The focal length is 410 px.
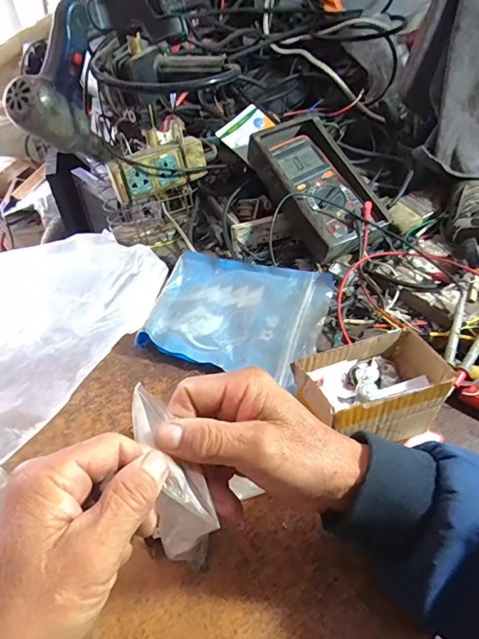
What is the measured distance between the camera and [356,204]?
56.6 cm

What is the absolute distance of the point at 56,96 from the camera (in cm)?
45.8

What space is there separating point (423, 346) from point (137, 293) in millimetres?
285

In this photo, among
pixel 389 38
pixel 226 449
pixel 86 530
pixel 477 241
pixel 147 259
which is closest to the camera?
pixel 86 530

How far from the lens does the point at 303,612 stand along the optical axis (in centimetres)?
28.0

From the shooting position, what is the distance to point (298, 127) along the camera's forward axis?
0.620m

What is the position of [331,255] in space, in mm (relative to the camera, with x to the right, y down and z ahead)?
(122, -84, 545)

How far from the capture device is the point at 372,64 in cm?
80.1

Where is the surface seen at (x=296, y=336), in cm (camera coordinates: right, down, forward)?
(6.1, 1.8, 44.2)

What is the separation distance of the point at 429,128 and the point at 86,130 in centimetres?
51.8

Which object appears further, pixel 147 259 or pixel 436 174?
pixel 436 174

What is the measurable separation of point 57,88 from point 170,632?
1.733ft

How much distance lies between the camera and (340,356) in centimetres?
36.6

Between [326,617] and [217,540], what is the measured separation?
90 mm

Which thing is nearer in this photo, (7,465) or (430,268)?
(7,465)

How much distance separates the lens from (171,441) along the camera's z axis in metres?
0.240

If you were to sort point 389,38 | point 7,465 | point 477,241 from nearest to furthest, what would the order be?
point 7,465 < point 477,241 < point 389,38

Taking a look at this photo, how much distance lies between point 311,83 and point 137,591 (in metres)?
0.877

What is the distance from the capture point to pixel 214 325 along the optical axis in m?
0.477

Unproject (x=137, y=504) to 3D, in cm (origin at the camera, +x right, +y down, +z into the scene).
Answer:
(-5.0, 9.1, 20.2)

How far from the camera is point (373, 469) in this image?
25.0 cm

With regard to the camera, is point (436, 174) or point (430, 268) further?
point (436, 174)

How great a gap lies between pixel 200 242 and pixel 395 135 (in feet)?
1.234
